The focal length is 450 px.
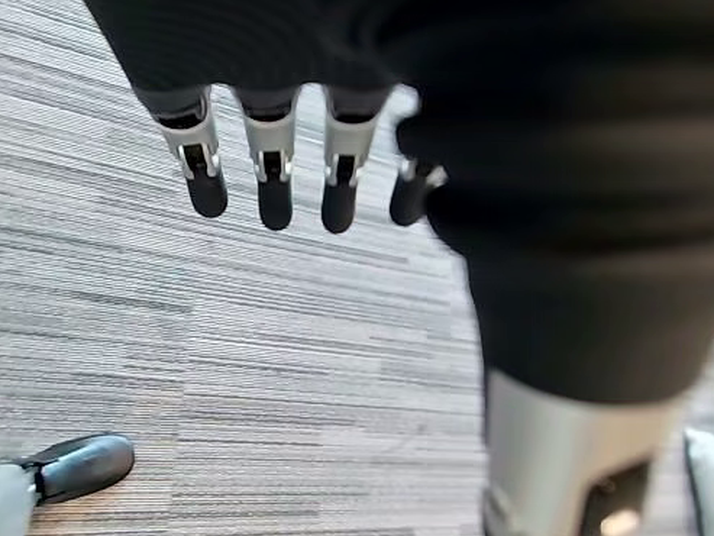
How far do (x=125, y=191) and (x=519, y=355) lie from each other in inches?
27.16

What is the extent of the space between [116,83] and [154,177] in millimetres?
149

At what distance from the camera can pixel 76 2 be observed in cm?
68.6

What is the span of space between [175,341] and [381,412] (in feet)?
1.08

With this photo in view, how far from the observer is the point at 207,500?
0.58 meters

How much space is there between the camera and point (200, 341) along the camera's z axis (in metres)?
0.62

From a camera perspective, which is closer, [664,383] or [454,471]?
[664,383]

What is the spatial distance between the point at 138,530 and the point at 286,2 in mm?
648

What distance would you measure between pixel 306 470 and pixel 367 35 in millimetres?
668

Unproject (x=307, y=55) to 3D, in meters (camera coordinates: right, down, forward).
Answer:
(-0.009, -0.038, 0.085)

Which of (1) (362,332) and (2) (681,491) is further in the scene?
(2) (681,491)

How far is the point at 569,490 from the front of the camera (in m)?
0.06

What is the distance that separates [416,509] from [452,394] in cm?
19.2

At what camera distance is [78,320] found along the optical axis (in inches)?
22.74

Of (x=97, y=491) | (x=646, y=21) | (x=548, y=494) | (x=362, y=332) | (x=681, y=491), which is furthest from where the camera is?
(x=681, y=491)

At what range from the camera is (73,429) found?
0.55 metres

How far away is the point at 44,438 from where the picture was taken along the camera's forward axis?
0.53 metres

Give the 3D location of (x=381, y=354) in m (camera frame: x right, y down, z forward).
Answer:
(0.039, 0.141, 0.732)

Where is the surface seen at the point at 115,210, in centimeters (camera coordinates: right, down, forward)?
(-33.7, -7.9, 63.1)

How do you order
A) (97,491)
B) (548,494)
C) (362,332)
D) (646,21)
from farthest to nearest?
(362,332)
(97,491)
(548,494)
(646,21)

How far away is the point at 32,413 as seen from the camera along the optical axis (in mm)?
533

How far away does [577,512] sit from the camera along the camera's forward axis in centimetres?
6.6

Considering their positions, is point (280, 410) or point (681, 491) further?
point (681, 491)
